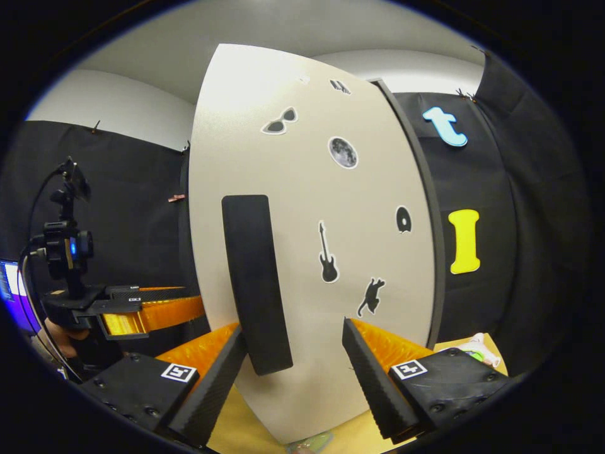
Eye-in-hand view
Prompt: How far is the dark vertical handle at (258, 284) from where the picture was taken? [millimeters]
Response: It's 113 mm away.

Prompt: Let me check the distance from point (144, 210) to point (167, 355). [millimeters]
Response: Close to 1101 mm.

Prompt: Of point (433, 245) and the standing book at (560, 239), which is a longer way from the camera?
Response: I can't answer that: there isn't a standing book in the photo.

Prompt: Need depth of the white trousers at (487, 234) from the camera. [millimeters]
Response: I can't tell, because I don't see any white trousers.

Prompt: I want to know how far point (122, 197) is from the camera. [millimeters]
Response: Approximately 725 mm.

